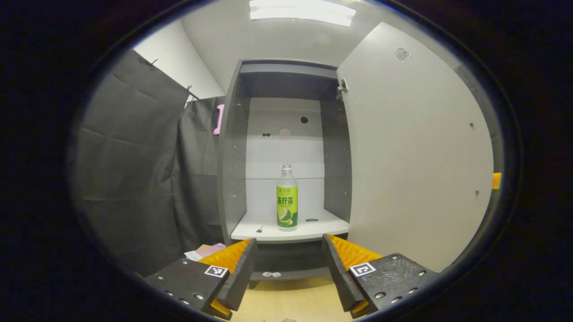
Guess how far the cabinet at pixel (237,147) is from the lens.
48.7 cm.
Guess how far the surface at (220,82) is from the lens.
242.2 cm.
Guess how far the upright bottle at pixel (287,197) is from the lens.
39.9 cm.
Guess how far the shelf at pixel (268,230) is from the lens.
39.0 cm.
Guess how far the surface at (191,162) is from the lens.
95.0 cm.
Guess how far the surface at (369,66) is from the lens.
24.5 cm.
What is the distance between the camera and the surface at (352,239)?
32.6 cm.
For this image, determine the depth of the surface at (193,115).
106.0 cm.
